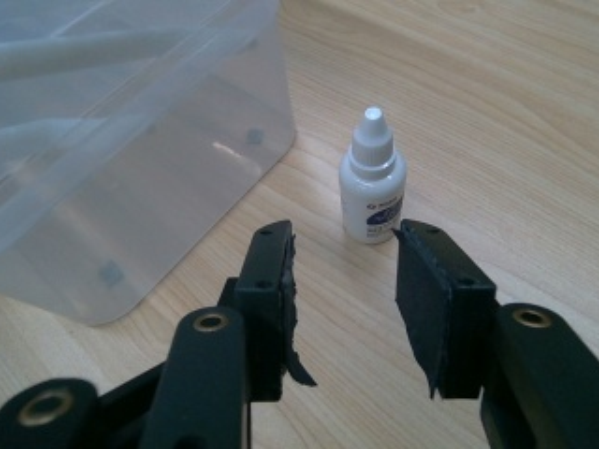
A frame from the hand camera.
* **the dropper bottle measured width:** 29 millimetres
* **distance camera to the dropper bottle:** 173 millimetres
